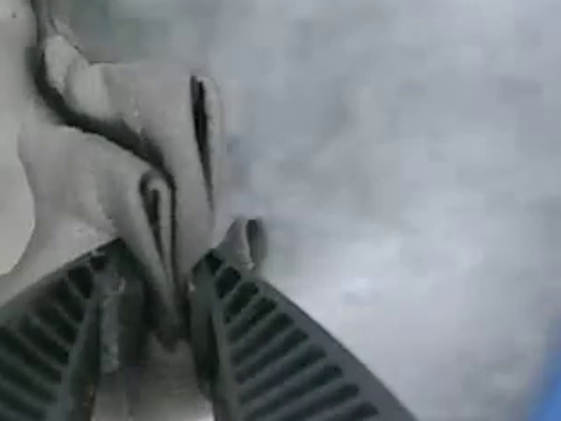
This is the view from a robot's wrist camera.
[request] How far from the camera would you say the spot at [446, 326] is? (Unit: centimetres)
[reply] 25 cm
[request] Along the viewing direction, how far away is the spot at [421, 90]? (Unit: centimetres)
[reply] 22 cm
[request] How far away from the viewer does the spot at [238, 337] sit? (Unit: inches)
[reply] 4 in
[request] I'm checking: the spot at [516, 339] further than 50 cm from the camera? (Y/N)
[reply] N
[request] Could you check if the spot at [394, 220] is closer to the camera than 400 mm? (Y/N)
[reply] Y
